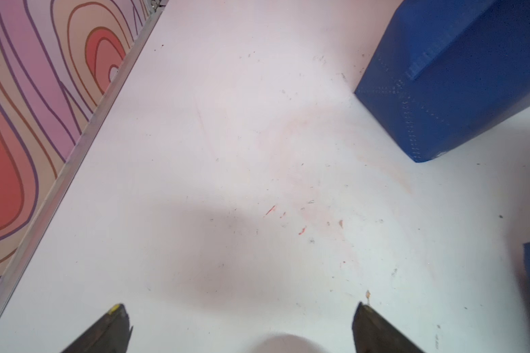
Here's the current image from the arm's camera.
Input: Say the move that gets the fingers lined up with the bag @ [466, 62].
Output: 17.9 centimeters to the right / 9.0 centimeters up
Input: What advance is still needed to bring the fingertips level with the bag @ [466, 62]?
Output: About 13.9 centimeters
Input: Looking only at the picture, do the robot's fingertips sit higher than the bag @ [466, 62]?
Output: No
